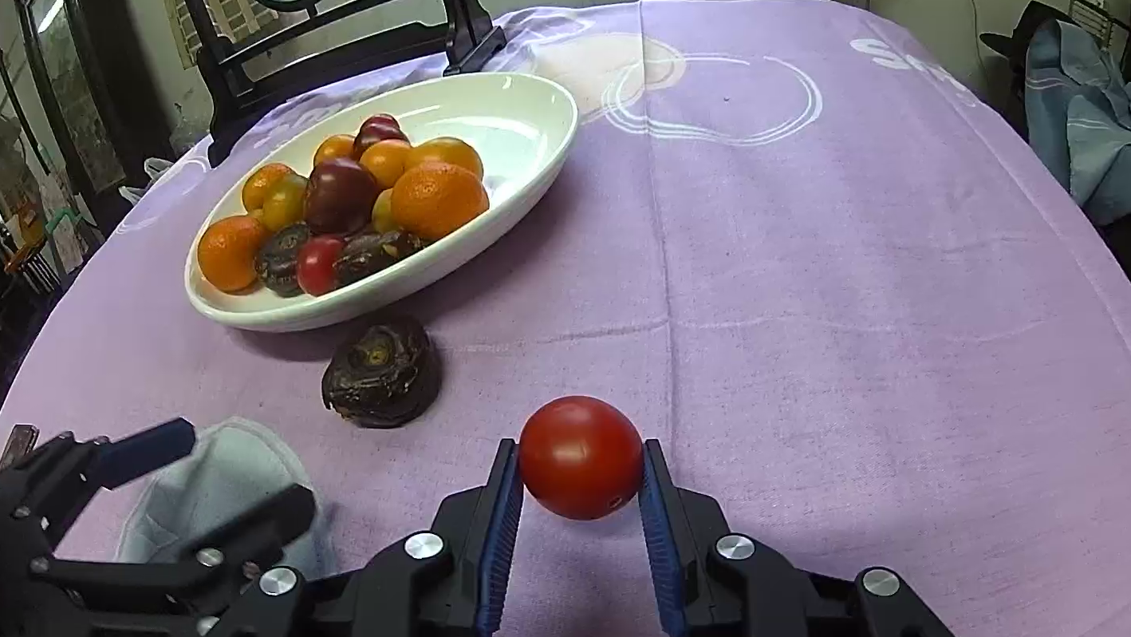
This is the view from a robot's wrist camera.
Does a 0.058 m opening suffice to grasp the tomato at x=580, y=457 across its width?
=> Yes
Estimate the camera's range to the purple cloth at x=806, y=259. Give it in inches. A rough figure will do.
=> 7 in
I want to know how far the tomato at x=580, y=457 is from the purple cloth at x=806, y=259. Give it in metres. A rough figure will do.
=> 0.14 m
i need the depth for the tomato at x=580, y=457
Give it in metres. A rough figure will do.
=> 0.11 m
